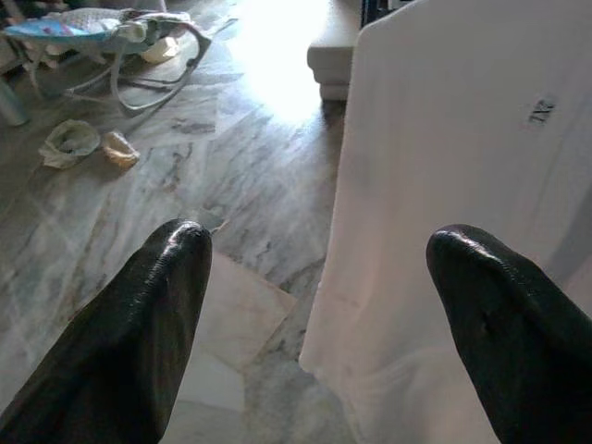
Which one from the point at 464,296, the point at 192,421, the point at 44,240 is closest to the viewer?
the point at 464,296

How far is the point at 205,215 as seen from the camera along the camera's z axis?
3.438 feet

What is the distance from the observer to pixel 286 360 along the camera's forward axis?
2.576ft

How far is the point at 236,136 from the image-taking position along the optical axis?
4.176ft

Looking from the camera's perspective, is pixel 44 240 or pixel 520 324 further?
pixel 44 240

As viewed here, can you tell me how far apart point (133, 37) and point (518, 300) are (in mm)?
1548

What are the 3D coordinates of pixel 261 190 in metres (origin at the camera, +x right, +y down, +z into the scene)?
(-0.110, -0.089, 1.094)

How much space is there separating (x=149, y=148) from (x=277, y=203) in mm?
538

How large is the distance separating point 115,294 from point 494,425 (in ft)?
0.248

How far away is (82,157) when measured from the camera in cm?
127.8

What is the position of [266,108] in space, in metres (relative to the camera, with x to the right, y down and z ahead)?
(-0.118, -0.406, 1.366)

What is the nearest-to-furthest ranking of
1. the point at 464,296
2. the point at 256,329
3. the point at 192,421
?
1. the point at 464,296
2. the point at 192,421
3. the point at 256,329

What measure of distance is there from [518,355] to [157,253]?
7.0cm

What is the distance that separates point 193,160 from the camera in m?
1.212

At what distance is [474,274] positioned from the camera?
0.078 meters

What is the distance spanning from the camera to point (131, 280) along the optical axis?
6.6 centimetres

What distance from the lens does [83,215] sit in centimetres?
109.9

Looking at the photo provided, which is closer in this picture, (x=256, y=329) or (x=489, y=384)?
(x=489, y=384)

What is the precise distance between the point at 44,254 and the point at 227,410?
67.5 cm

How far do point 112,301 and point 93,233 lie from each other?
1126 millimetres

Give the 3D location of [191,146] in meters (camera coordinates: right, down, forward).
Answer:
(-0.363, -0.249, 1.262)

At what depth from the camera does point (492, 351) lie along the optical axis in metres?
0.073

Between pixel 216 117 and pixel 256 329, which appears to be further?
pixel 216 117
